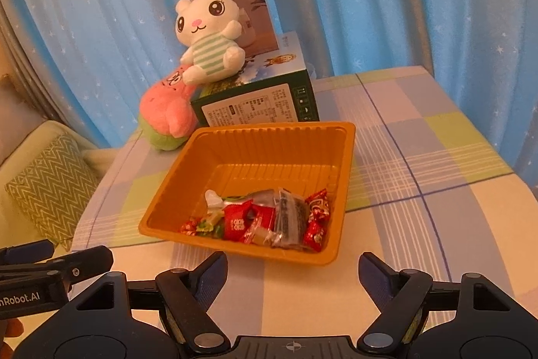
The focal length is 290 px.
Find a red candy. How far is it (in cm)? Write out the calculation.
Position in the image: (236, 223)
Edges: (224, 218), (249, 221)
Size in the image = √((249 - 224)² + (221 - 218)²) = 25 px
Physical size ≈ 3.4 cm
Distance from the camera = focal length × physical size / size in the image = 290 × 3.4 / 25 = 39.4 cm
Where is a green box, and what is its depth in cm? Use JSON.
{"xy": [271, 90], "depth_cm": 44.6}
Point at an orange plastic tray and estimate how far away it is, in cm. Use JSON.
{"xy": [303, 158], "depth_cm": 44.5}
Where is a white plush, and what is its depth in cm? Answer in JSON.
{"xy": [209, 26], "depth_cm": 40.3}
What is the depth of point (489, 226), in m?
0.307
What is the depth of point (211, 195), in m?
0.413
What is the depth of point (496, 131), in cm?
69.1
